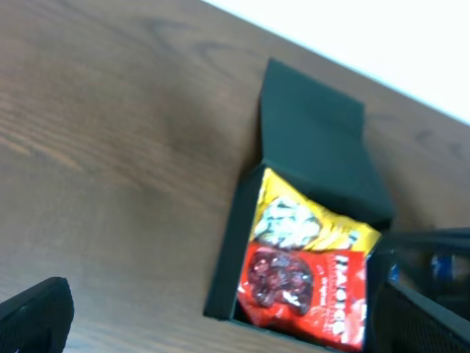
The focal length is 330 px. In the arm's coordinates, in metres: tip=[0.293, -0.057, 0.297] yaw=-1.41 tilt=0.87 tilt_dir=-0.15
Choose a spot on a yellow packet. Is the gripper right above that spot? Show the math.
Yellow packet: pixel (295, 224)
Going straight down, the gripper lands at: (122, 300)
Offset right in the picture ≈ 0.188 m
Offset up in the picture ≈ 0.089 m
Picture right, in the arm's axes = (cos(yaw), sin(yaw)) = (cos(-1.41), sin(-1.41)) = (0.160, -0.987)
Picture up, in the arm's axes = (-sin(yaw), cos(yaw)) = (0.987, 0.160)
Move = offset right × picture right + offset up × picture up = 0.188 × (0.160, -0.987) + 0.089 × (0.987, 0.160) = (0.118, -0.171) m
New position = tip + move = (0.293, -0.057) + (0.118, -0.171) = (0.411, -0.228) m
Length of the move = √(0.118² + (-0.171)²) = 0.208 m
Lined up (within 0.02 m)? 0.208 ≥ 0.02, so no
